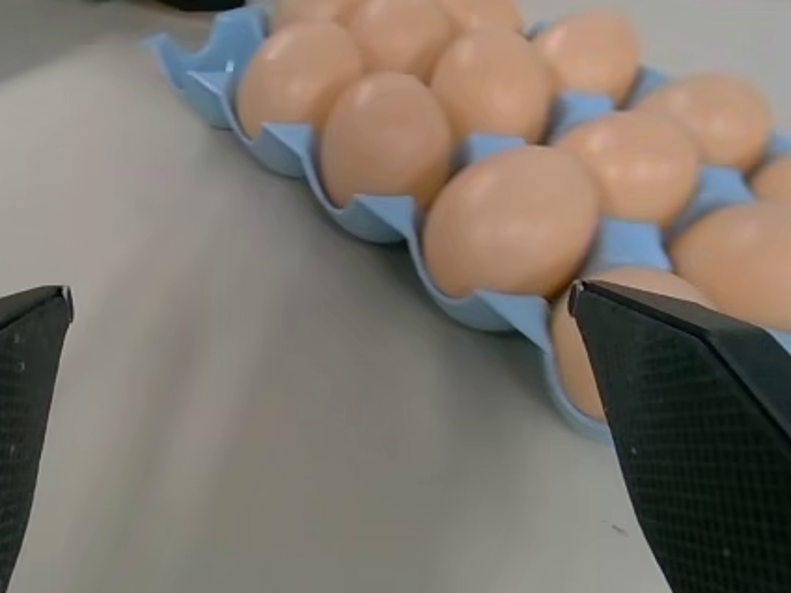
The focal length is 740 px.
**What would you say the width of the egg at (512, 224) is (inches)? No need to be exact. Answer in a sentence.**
The egg at (512, 224) has a width of 2 inches.

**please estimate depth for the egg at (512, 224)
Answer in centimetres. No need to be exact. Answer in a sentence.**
The distance between the lens and the egg at (512, 224) is 20 centimetres.

